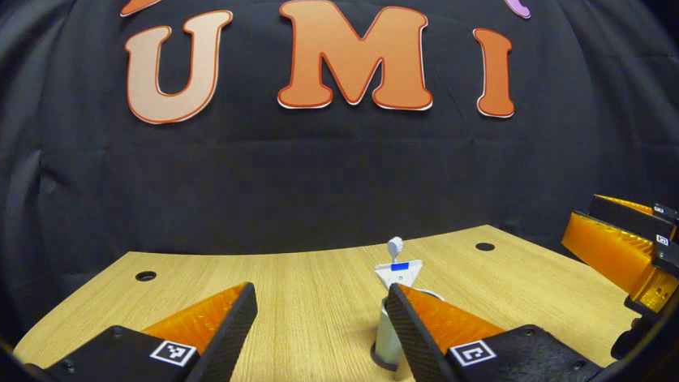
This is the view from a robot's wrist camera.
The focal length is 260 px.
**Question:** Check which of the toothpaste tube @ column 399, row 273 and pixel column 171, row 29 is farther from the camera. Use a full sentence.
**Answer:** When the toothpaste tube @ column 399, row 273 and pixel column 171, row 29 are compared by camera distance, the farther is pixel column 171, row 29.

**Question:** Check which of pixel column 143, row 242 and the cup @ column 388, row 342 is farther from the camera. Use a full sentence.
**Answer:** When pixel column 143, row 242 and the cup @ column 388, row 342 are compared by camera distance, the farther is pixel column 143, row 242.

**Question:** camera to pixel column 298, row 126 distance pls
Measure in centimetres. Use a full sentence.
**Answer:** In this image, the depth of pixel column 298, row 126 is roughly 56.8 centimetres.

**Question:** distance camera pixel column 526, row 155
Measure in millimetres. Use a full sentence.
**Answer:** From the lens, pixel column 526, row 155 is about 714 millimetres away.

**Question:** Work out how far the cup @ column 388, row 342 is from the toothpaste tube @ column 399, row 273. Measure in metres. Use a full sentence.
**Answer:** The segment joining the cup @ column 388, row 342 and the toothpaste tube @ column 399, row 273 has a length of 0.127 metres.

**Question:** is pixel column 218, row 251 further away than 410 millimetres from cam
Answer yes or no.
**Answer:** Yes.

